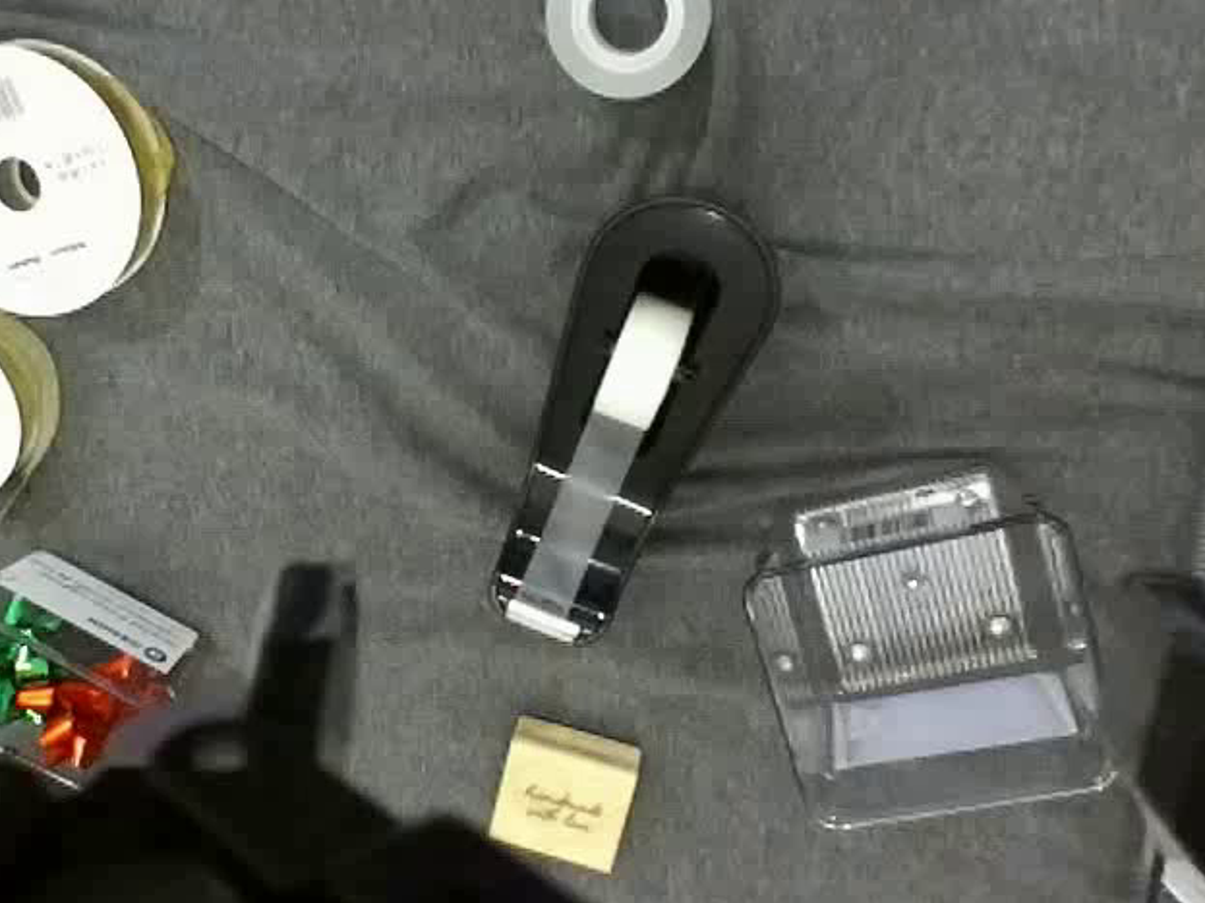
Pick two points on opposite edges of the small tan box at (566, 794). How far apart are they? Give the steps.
Physical size ≈ 5.2 cm
Endpoints: (503, 776), (628, 812)
Size in pixels = √((628 − 503)² + (812 − 776)²) = 130 px
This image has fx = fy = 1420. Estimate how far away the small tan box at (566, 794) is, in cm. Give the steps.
Depth = focal length × physical size ÷ size in pixels = 1420 × 5.2 ÷ 130 = 56.8 cm
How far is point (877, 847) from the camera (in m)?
0.58
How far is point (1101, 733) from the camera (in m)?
0.50
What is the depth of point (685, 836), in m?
0.60
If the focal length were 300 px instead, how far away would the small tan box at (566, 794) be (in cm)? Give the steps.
Depth = focal length × physical size ÷ size in pixels = 300 × 5.2 ÷ 130 = 12.0 cm
